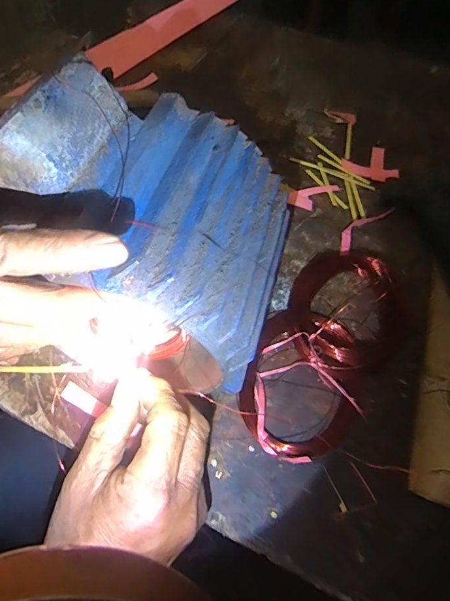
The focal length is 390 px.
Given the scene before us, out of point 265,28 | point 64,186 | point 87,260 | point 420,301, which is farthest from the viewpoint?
point 265,28

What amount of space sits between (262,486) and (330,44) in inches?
26.59

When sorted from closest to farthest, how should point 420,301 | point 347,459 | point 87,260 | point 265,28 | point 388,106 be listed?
point 87,260 → point 347,459 → point 420,301 → point 388,106 → point 265,28

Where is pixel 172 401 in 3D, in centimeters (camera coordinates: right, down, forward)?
(-3.1, 6.0, 23.4)

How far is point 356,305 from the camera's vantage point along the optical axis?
1.228 ft

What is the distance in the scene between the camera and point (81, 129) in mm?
206

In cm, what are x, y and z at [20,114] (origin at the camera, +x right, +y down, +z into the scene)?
(-9.8, -8.9, 18.2)

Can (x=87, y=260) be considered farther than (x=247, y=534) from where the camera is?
No

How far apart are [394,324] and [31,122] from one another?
33.3cm

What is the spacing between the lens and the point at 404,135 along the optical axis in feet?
1.698

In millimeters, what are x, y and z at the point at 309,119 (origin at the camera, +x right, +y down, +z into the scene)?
(117, -250, 530)

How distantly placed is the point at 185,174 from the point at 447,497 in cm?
28.3

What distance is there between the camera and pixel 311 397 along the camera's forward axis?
32.5cm

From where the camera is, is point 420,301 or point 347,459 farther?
point 420,301

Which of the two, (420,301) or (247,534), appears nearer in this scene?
(247,534)

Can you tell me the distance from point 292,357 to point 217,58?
50.2 cm

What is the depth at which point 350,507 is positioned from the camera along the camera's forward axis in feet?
0.927

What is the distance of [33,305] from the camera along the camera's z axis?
18.9 centimetres

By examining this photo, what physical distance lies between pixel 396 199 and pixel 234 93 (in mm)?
284

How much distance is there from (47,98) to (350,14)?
1196 millimetres

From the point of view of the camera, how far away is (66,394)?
309 millimetres

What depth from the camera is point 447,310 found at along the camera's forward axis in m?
0.366

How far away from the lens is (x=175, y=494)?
21.4 cm
